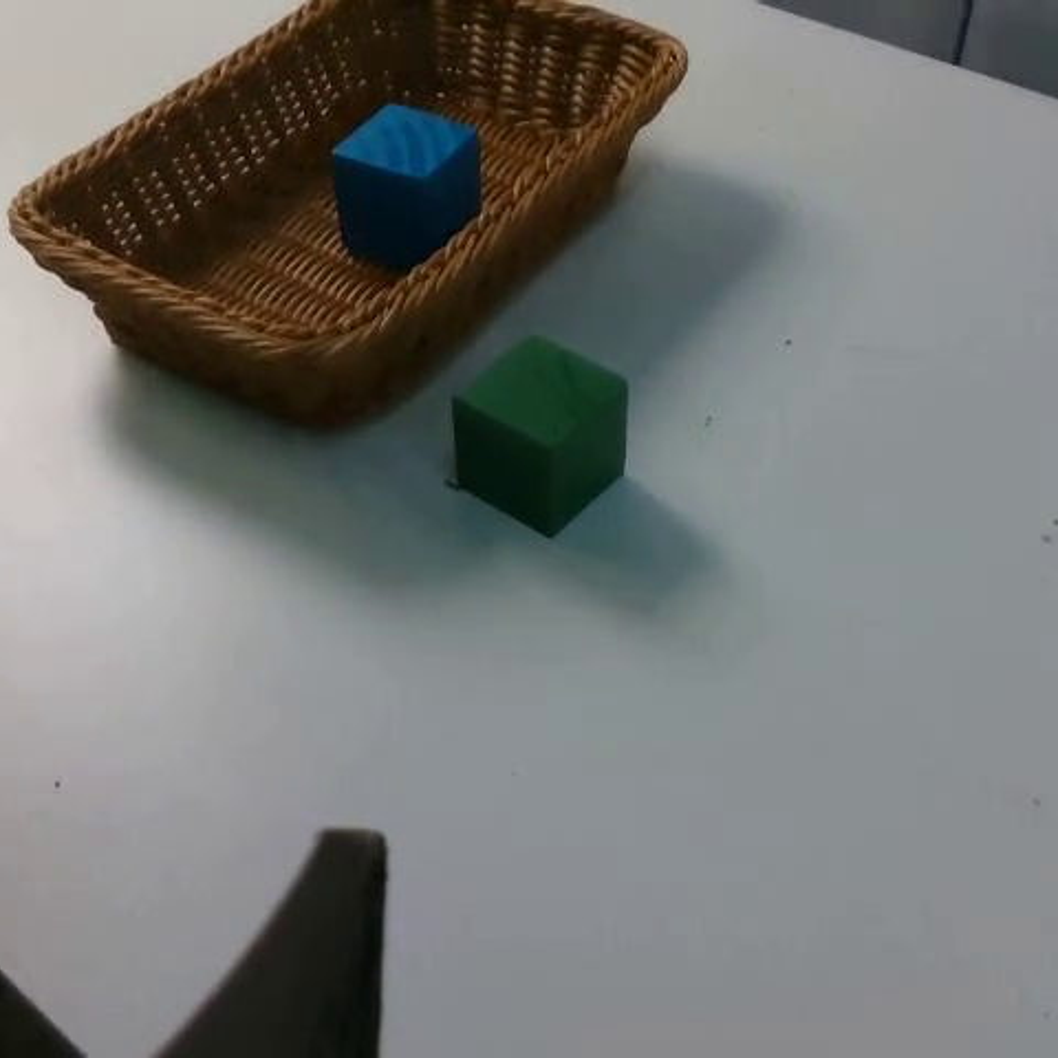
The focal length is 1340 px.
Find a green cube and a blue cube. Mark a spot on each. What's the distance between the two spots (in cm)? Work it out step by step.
Green cube: pixel (541, 419), depth: about 50.1 cm
Blue cube: pixel (408, 166), depth: about 59.2 cm
Offset across the image: about 13.2 cm
Depth offset = 59.2 - 50.1 = 9.1 cm
Straight-line distance = sqrt(offset across the image^2 + depth offset^2) = sqrt(13.2^2 + 9.1^2) = 16.0 cm
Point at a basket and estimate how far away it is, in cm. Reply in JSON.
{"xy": [192, 221], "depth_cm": 65.2}
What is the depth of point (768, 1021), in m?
0.398
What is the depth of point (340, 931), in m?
0.095
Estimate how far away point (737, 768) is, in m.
0.455
